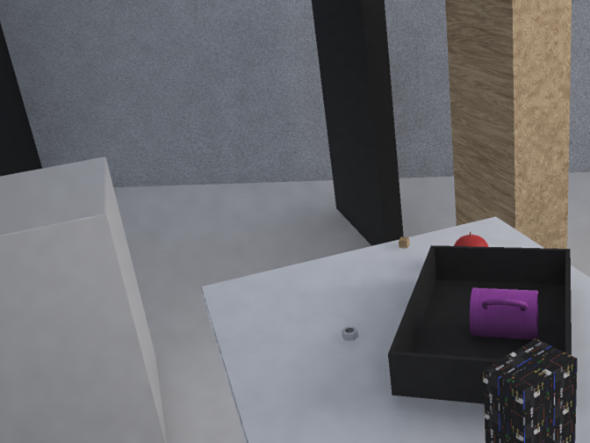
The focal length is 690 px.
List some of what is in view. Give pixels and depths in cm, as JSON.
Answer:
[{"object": "nut", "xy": [349, 333], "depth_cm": 121.0}, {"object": "mug", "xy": [504, 313], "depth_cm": 110.4}]

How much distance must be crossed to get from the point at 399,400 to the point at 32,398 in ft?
5.14

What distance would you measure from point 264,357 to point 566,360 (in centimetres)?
55.7

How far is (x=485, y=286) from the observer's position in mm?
1315

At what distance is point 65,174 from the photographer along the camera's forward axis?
2539 mm

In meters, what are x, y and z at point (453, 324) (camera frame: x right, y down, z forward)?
(0.280, 0.182, 1.208)

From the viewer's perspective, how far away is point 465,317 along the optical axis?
1223 millimetres

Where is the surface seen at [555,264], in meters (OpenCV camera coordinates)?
(0.487, 0.080, 1.269)

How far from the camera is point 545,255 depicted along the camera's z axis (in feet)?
4.16

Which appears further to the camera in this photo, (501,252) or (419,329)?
(501,252)

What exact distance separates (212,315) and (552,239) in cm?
155.2

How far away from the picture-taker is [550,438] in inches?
31.82

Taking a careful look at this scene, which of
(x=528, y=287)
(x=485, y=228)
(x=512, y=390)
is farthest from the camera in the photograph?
(x=485, y=228)

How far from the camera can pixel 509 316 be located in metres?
1.10

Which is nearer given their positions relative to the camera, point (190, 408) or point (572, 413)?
point (572, 413)

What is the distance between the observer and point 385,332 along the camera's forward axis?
122.1 centimetres

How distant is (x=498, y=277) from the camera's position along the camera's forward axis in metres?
1.32

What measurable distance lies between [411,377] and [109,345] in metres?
1.43
